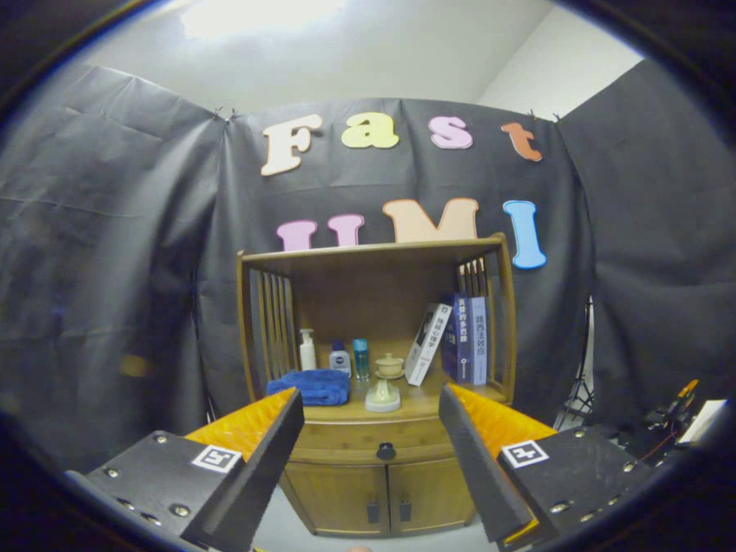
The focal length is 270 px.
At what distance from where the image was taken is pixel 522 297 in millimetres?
885

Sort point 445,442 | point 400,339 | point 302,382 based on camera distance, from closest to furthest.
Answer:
point 445,442 → point 302,382 → point 400,339

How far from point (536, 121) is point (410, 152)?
89.1cm

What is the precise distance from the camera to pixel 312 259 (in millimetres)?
576

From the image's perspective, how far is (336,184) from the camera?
93.5cm

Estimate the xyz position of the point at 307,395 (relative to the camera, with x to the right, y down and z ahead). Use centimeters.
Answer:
(-13.1, 29.4, 51.8)

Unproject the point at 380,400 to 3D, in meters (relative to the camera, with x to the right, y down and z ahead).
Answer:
(0.025, 0.291, 0.495)

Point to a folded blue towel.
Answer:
(311,387)

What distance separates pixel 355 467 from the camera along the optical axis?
428 millimetres

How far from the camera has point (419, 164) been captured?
0.958m

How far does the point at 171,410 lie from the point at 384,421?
2.380ft

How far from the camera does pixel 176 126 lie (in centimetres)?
73.7

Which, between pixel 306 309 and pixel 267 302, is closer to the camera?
pixel 267 302

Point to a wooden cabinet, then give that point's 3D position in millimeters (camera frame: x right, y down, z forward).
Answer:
(375, 326), at (23, 182, 834)

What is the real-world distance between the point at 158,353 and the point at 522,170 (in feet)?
5.225

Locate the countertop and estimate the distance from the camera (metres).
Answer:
(416, 402), 0.529 metres

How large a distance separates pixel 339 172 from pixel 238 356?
0.836 metres

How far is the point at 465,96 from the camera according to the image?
1.195 metres

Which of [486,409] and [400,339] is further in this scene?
[400,339]

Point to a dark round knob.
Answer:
[385,451]

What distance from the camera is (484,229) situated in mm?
910
